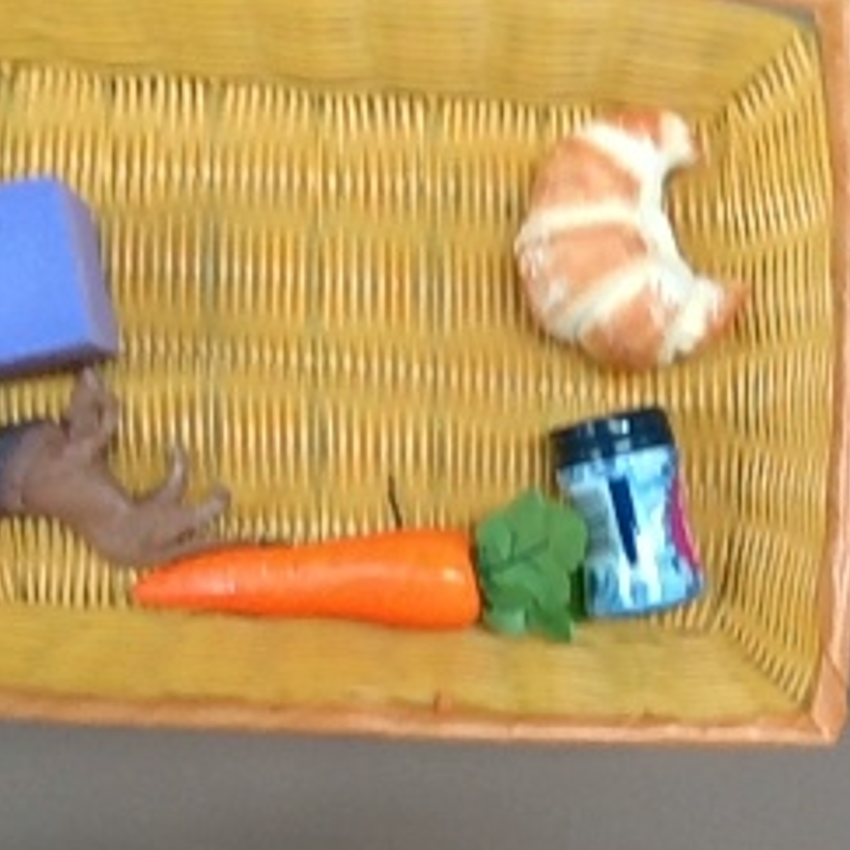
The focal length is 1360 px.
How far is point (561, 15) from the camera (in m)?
0.51
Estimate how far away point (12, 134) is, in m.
0.55
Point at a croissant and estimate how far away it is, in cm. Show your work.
Location: (606, 274)
Edge pixels: (580, 130), (662, 361)
Size in pixels = √((662 − 580)² + (361 − 130)²) = 245 px
Physical size ≈ 9.4 cm
Distance = focal length × physical size / size in pixels = 1360 × 9.4 / 245 = 52.2 cm
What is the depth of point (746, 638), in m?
0.56
